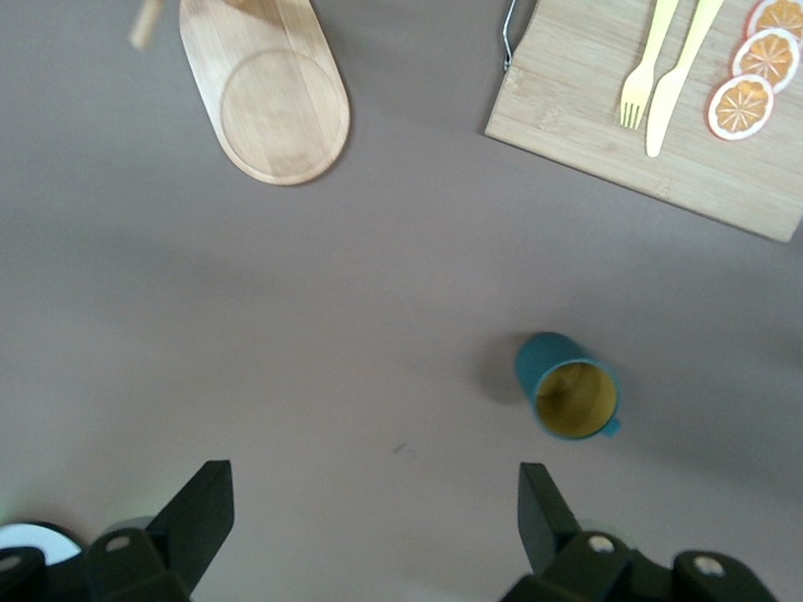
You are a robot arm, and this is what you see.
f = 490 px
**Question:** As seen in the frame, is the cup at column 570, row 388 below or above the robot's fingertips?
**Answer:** above

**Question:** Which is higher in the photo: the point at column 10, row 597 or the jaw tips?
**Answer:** the jaw tips

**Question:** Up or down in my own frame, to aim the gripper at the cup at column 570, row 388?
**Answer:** down

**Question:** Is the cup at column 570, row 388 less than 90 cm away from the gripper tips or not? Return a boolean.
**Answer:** true

